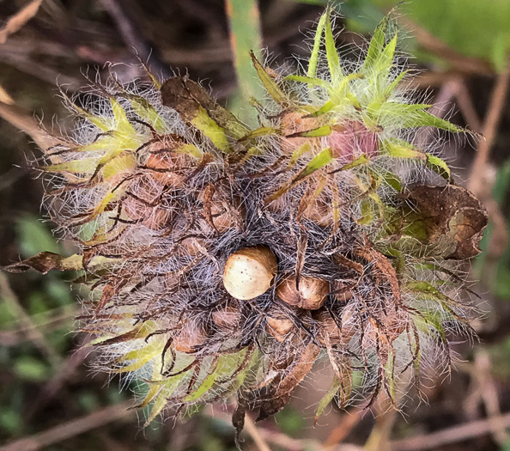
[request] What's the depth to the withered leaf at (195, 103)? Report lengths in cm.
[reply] about 6.2 cm
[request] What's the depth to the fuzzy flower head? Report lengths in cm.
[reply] about 6.6 cm
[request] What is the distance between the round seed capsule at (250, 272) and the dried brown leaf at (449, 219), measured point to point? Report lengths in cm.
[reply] about 1.7 cm
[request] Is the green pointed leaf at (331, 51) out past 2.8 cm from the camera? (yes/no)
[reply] yes
